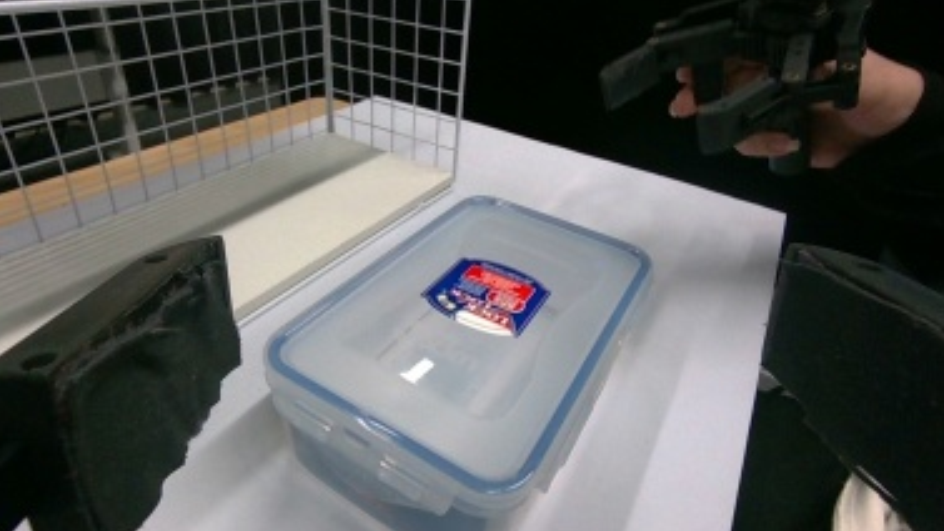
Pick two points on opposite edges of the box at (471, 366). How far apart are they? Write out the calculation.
Physical span ≈ 12.5 cm
Edges: (329, 295), (582, 422)
Apparent span = √((582 − 329)² + (422 − 295)²) = 283 px
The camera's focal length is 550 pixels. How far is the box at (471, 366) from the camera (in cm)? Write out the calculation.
Depth = focal length × physical span / apparent span = 550 × 12.5 / 283 = 24.3 cm
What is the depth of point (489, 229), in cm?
32.1
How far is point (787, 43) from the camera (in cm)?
28.4
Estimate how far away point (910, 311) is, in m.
0.064
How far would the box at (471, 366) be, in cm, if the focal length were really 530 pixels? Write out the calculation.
Depth = focal length × physical span / apparent span = 530 × 12.5 / 283 = 23.4 cm
